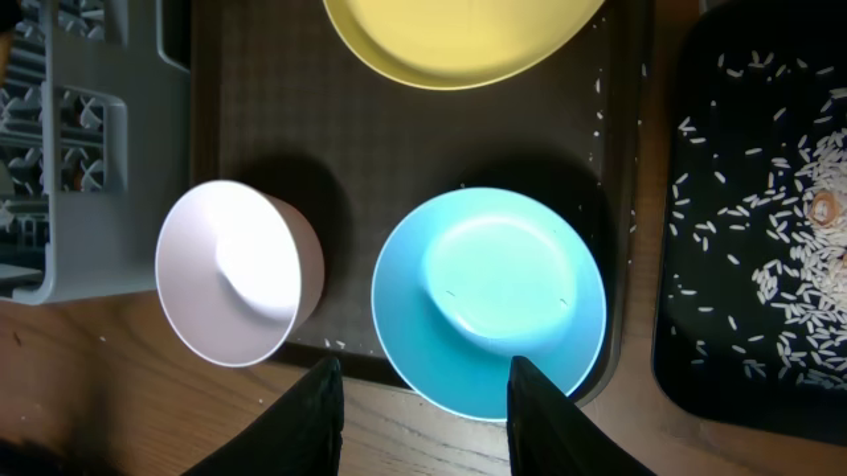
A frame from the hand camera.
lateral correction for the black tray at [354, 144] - left
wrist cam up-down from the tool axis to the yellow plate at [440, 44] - up: 7 centimeters
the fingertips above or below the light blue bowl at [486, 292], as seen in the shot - below
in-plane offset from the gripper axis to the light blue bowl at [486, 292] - right: 4 centimeters; down: 7 centimeters
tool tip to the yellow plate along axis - 22 centimeters
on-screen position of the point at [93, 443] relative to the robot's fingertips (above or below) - below
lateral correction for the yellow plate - right
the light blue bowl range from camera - 26 centimeters
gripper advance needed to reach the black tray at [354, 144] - 21 centimeters
